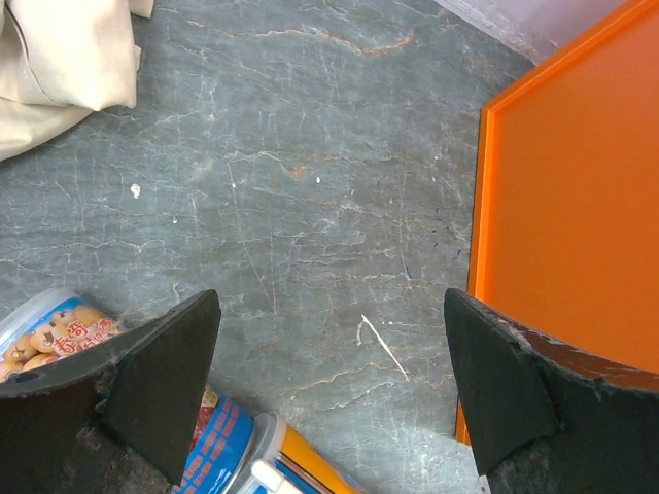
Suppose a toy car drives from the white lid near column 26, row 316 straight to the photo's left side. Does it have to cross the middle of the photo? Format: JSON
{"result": "no"}
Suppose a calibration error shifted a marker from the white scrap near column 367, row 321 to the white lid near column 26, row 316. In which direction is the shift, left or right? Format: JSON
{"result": "left"}
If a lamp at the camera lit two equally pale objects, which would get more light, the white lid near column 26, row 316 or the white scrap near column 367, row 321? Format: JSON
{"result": "the white lid"}
